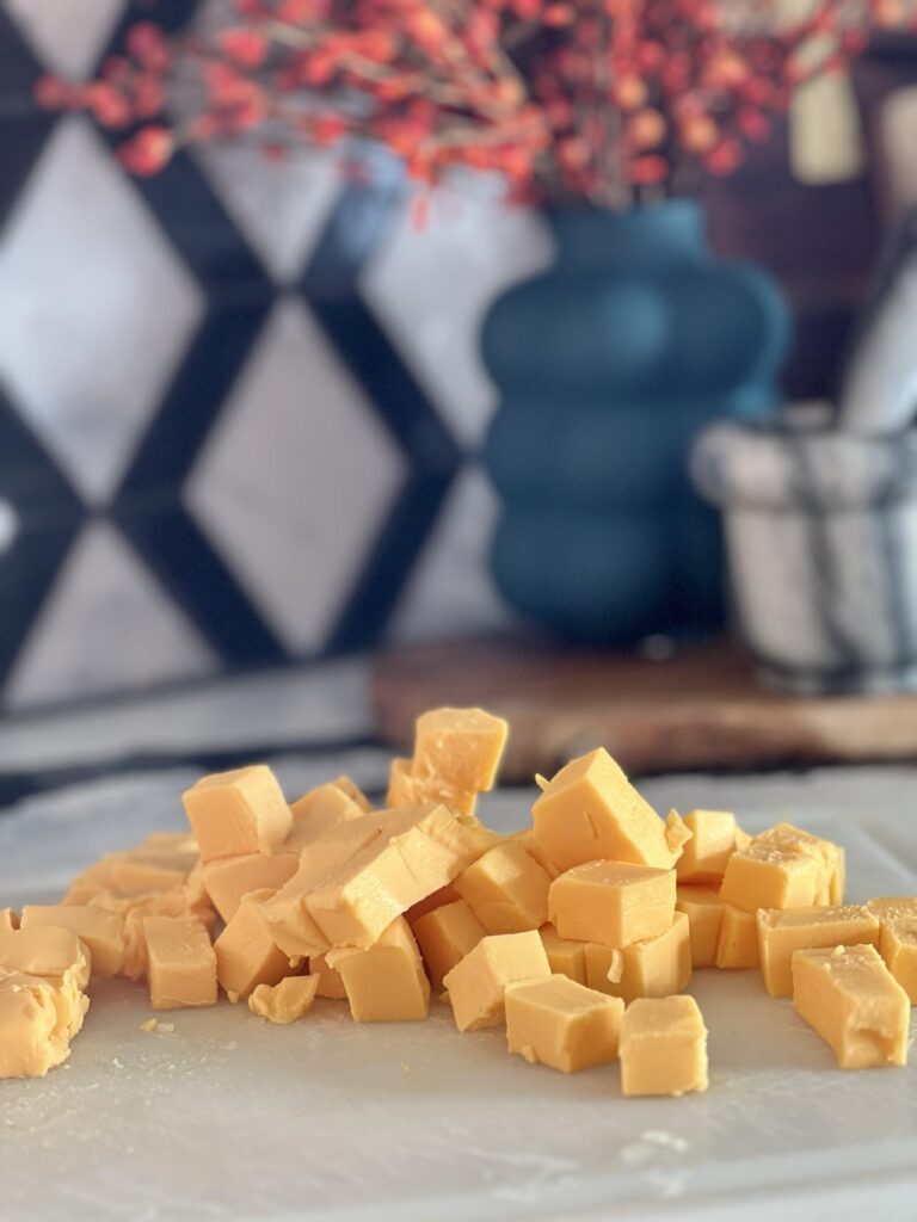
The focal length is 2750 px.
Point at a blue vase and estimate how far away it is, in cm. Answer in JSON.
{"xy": [622, 420], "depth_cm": 138.8}
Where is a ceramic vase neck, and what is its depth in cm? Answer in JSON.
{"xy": [629, 236], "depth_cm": 139.0}
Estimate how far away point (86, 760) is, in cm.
137.6
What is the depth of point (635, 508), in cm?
138.9
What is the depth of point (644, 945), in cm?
93.1
